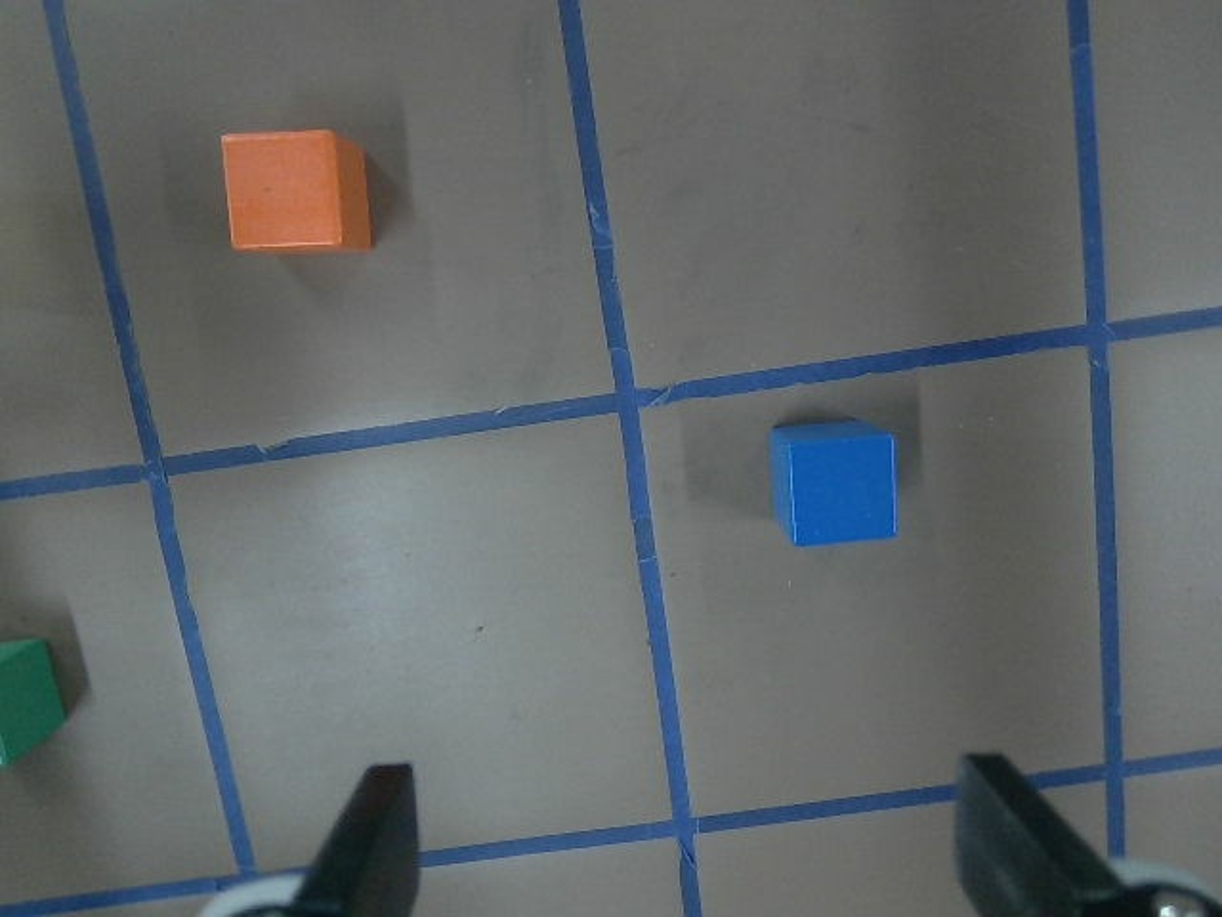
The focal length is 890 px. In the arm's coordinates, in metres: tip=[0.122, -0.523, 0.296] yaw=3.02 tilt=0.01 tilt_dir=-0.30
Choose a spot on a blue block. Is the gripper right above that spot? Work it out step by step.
Blue block: pixel (833, 469)
Where the gripper would land: (644, 506)
Offset right in the picture: about 0.086 m
Offset up in the picture: about 0.025 m
Picture right, in the arm's axes = (cos(yaw), sin(yaw)) = (cos(3.02), sin(3.02)) = (-0.993, 0.121)
Picture up, in the arm's axes = (-sin(yaw), cos(yaw)) = (-0.121, -0.993)
Move = offset right * picture right + offset up * picture up = 0.086 * (-0.993, 0.121) + 0.025 * (-0.121, -0.993) = (-0.088, -0.014) m
New position = tip + move = (0.122, -0.523) + (-0.088, -0.014) = (0.034, -0.537) m
Distance to move = sqrt((-0.088)^2 + (-0.014)^2) = 0.089 m
Lined up (within 0.02 m)? 0.089 >= 0.02, so no
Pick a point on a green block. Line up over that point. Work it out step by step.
Green block: pixel (31, 707)
Where the gripper would land: (644, 506)
Offset right in the picture: about -0.319 m
Offset up in the picture: about -0.097 m
Picture right, in the arm's axes = (cos(yaw), sin(yaw)) = (cos(3.02), sin(3.02)) = (-0.993, 0.121)
Picture up, in the arm's axes = (-sin(yaw), cos(yaw)) = (-0.121, -0.993)
Move = offset right * picture right + offset up * picture up = -0.319 * (-0.993, 0.121) + (-0.097) * (-0.121, -0.993) = (0.329, 0.058) m
New position = tip + move = (0.122, -0.523) + (0.329, 0.058) = (0.451, -0.465) m
Distance to move = sqrt(0.329^2 + 0.058^2) = 0.334 m
Lined up before moving (within 0.02 m)? 0.334 >= 0.02, so no
